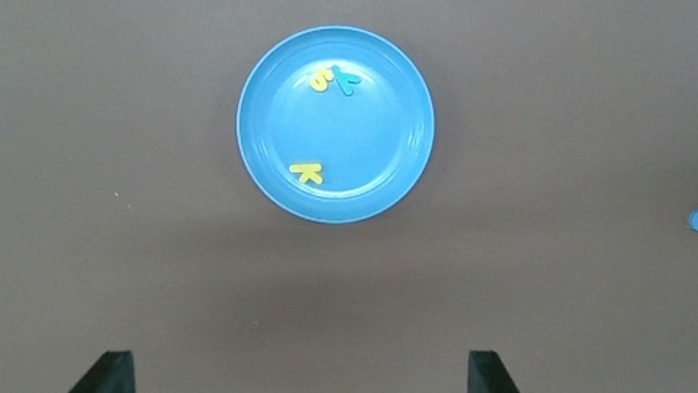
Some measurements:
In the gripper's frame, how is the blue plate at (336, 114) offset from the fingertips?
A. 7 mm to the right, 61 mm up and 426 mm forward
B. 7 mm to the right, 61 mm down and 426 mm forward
A
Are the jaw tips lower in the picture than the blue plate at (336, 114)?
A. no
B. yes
B
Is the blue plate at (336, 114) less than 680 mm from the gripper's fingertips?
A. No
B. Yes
B
